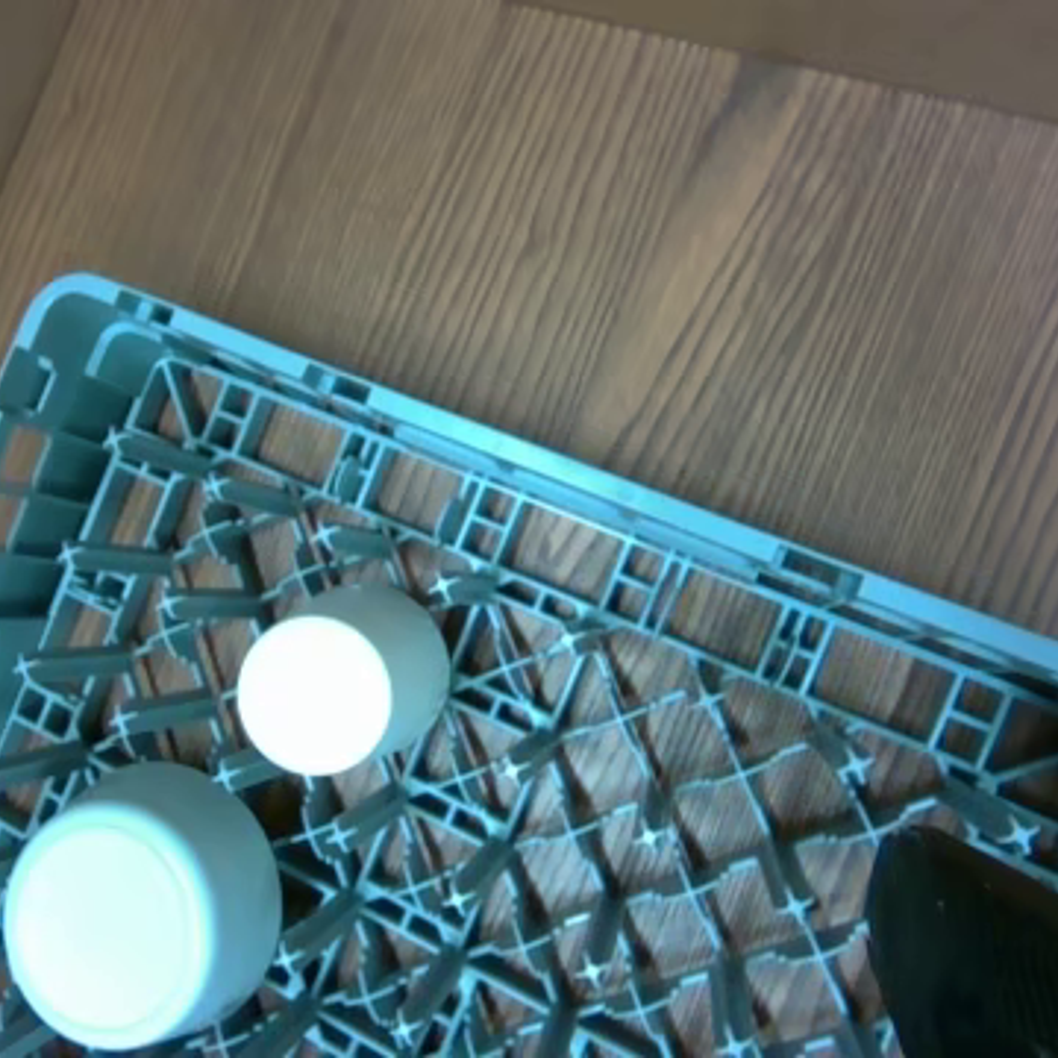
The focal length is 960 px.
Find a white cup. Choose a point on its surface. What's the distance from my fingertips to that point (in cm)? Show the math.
Where the fingertips would meet: pixel (419, 875), depth ≈ 9.5 cm
White cup: pixel (145, 877), depth ≈ 38.2 cm
Ahead = object depth − fingertip depth = 38.2 − 9.5 = 28.7 cm
Right of the fingertips ≈ -11.0 cm
Down from the fingertips ≈ 10.7 cm
Straight-line distance = √(ahead² + right² + down²) = √(28.7² + (-11.0)² + 10.7²) = 32.5 cm
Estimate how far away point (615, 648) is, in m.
0.433
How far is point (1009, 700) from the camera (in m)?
0.390
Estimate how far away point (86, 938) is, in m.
0.385
